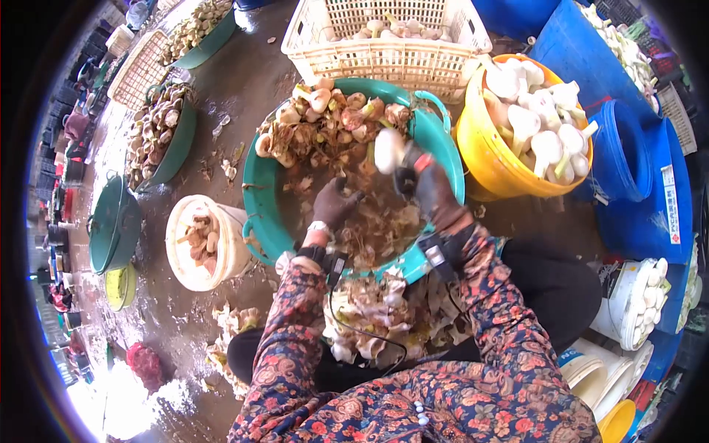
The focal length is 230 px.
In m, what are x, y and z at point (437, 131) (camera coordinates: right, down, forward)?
(0.156, -0.227, 0.510)

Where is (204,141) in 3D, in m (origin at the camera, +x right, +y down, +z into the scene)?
(-0.704, -0.346, 0.706)

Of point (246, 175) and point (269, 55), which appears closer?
point (246, 175)

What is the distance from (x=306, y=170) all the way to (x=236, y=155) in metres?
0.34

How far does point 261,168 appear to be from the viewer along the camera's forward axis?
549 millimetres

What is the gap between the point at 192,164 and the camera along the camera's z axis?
72.1cm

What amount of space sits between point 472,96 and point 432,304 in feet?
1.66

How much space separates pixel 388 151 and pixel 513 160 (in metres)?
0.21

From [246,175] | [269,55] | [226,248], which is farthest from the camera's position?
[269,55]

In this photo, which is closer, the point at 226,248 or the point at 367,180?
the point at 226,248

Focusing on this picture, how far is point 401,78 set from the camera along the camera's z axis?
1.852ft

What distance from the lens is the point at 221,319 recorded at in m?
0.65

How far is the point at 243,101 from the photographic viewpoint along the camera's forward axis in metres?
0.70

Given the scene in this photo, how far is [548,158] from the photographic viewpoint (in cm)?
28.9

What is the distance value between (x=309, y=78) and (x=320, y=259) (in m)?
0.48

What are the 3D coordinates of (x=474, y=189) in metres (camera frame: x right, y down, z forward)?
(0.298, -0.102, 0.621)

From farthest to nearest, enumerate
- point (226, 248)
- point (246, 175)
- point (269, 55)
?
point (269, 55)
point (246, 175)
point (226, 248)

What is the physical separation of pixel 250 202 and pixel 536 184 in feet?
2.04

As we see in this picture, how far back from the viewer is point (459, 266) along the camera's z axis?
0.29 m

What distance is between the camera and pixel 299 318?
324 mm

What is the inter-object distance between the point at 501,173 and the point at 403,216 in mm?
285

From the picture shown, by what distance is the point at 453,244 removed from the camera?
0.28 metres
